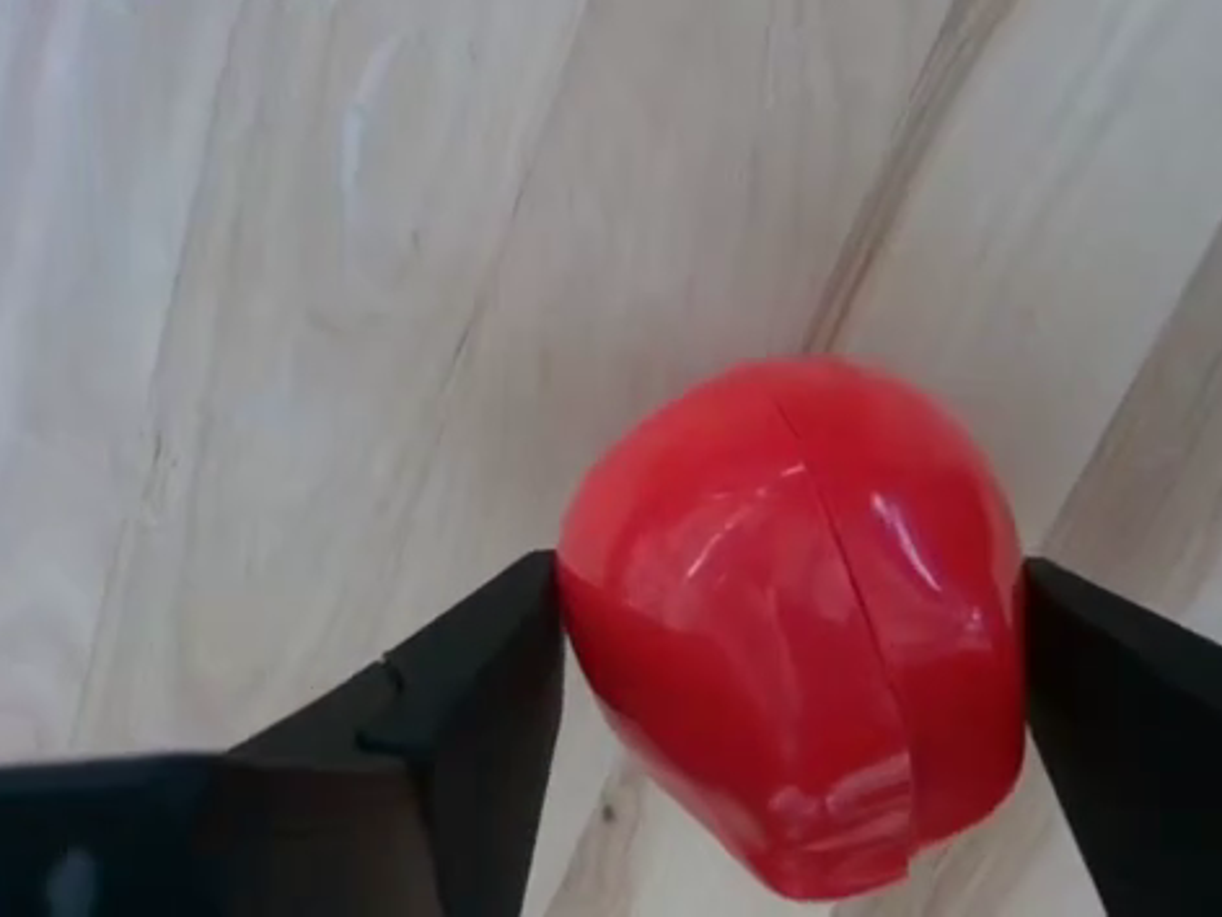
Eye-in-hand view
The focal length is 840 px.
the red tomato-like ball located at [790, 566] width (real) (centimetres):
5.0
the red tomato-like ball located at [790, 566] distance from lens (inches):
3.4
